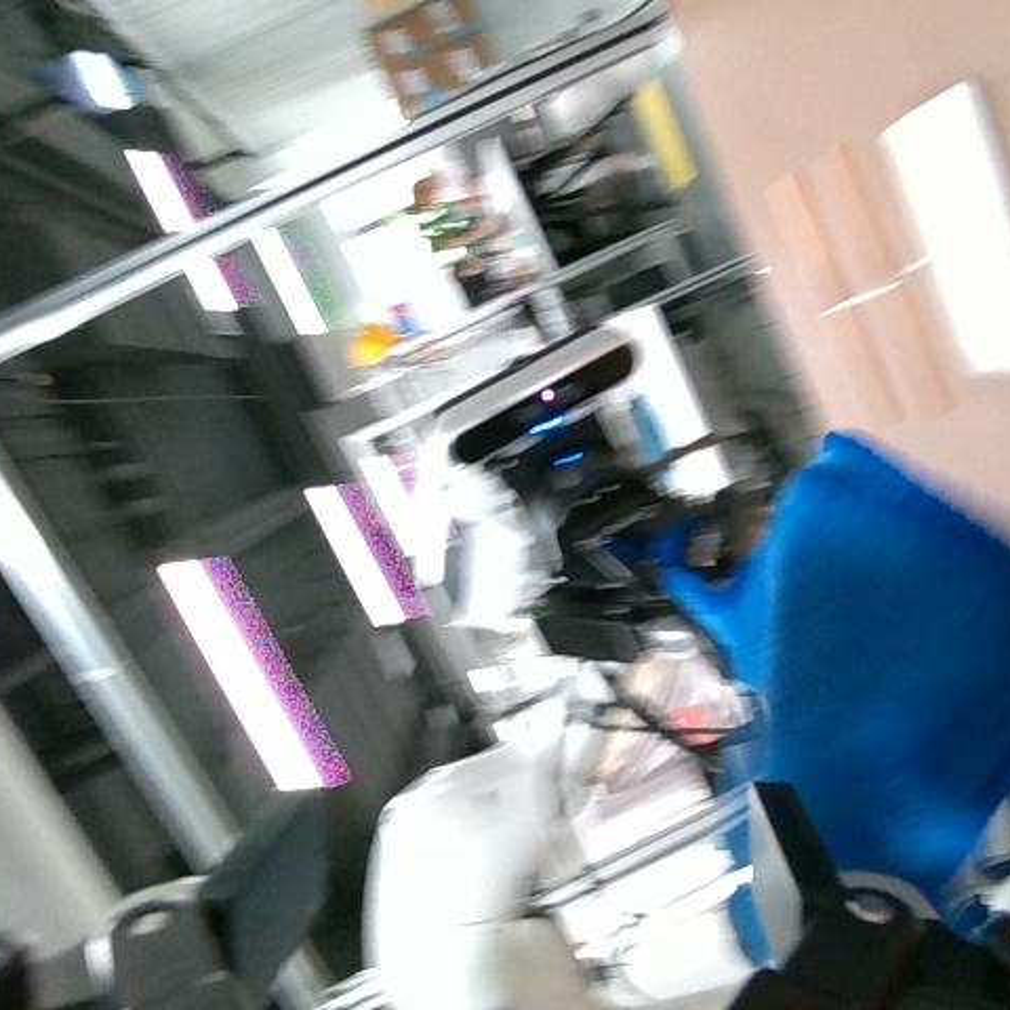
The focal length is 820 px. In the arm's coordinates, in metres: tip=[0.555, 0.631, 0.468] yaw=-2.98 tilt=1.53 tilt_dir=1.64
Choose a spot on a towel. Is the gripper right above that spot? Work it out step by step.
Towel: at (912, 634)
Going straight down, the gripper lands: right of the image
Error right in the image ≈ 0.008 m (as if seen from straight overhead; perspective puts the point's pixel left of the landing spot)
Error up in the image ≈ -0.024 m
Image right, in the arm's axes = (cos(yaw), sin(yaw)) = (cos(-2.98), sin(-2.98)) = (-0.987, -0.161)
Image up, in the arm's axes = (-sin(yaw), cos(yaw)) = (0.161, -0.987)
Move = error right × image right + error up × image up = 0.008 × (-0.987, -0.161) + (-0.024) × (0.161, -0.987) = (-0.012, 0.022) m
Goal = tip + move = (0.555, 0.631) + (-0.012, 0.022) = (0.543, 0.653) m
Length of the move = √((-0.012)² + 0.022²) = 0.025 m
Lined up (within 0.02 m)? 0.025 ≥ 0.02, so no
